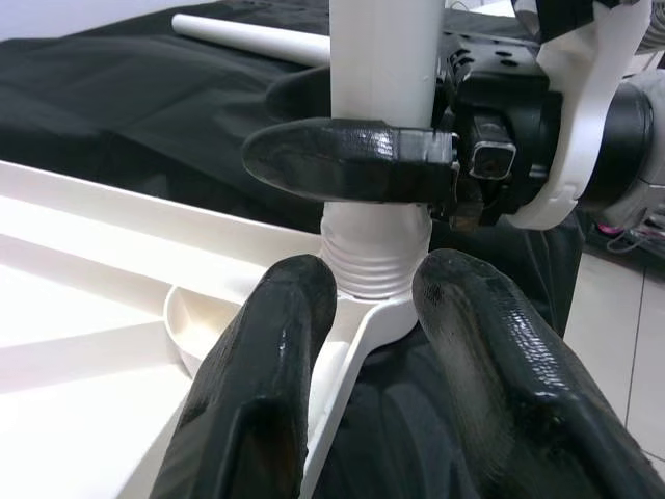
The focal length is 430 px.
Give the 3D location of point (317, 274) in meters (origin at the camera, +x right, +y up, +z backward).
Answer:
(-0.005, -0.006, -0.089)

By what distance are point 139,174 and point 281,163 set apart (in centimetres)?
20.2

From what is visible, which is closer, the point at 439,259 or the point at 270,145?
the point at 439,259

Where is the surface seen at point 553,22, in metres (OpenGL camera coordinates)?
(0.062, 0.066, -0.122)

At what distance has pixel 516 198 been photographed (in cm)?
14.7

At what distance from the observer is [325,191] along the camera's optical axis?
14.2cm

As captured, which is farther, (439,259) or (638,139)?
(638,139)

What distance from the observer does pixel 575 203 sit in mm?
141

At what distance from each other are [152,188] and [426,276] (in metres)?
0.257

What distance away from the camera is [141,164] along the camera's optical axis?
0.308 metres

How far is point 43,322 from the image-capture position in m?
0.205

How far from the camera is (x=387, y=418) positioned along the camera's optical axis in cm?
18.4

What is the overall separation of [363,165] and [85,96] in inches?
14.01

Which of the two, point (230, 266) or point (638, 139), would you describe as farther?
point (230, 266)

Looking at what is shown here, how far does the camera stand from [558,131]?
0.135m

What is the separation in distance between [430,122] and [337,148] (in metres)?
0.041

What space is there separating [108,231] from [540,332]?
0.790 ft

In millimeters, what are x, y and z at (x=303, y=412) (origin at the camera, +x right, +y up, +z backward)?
(-5, -25, -63)

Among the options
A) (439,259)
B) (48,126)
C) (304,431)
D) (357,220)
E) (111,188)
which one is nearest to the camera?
(304,431)

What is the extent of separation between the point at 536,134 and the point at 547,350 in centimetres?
9.6

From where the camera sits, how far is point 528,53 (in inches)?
5.87

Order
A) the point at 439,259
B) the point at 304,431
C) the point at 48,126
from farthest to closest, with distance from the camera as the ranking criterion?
the point at 48,126
the point at 439,259
the point at 304,431

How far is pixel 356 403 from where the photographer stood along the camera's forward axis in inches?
7.40
